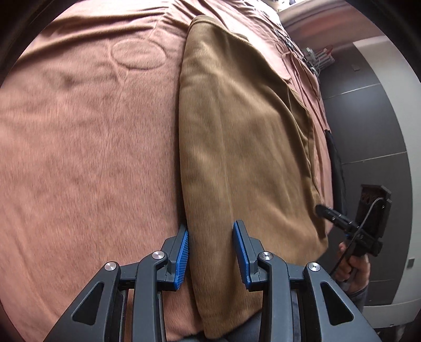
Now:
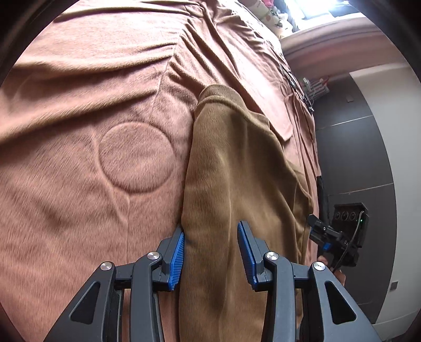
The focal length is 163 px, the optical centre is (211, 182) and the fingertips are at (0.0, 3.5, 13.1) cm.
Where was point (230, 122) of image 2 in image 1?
[212, 34]
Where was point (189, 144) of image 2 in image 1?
[178, 53]
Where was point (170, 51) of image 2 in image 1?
[163, 11]
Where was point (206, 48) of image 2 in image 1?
[194, 9]
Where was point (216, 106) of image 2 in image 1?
[200, 24]
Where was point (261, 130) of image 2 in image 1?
[240, 41]
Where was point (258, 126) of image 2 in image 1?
[237, 38]
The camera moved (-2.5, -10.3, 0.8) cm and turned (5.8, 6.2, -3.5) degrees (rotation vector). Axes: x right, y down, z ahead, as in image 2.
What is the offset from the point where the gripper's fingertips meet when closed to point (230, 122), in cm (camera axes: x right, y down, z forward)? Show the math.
Same point in image 1: (212, 34)
Lens distortion: too large to triangulate
Depth ≈ 12.4 cm
Right of the camera ≈ 1.5 cm
Down from the camera ≈ -4.8 cm
From the fingertips = (right, down, depth) − fingertips = (1.5, -4.8, 12.4) − (0.0, 3.5, 13.1) = (1.5, -8.3, -0.7) cm
Between the fingers? no
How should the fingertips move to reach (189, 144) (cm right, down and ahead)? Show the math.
Same point in image 1: (178, 53)
Lens distortion: too large to triangulate
Depth ≈ 14.2 cm
Right of the camera = (x − centre x) × depth ÷ focal length = (189 − 211) × 14.2 ÷ 163 = -1.9 cm
Down from the camera = (y − centre y) × depth ÷ focal length = (144 − 182) × 14.2 ÷ 163 = -3.3 cm
From the fingertips = (right, down, depth) − fingertips = (-1.9, -3.3, 14.2) − (0.0, 3.5, 13.1) = (-1.9, -6.8, 1.1) cm
Between the fingers? no
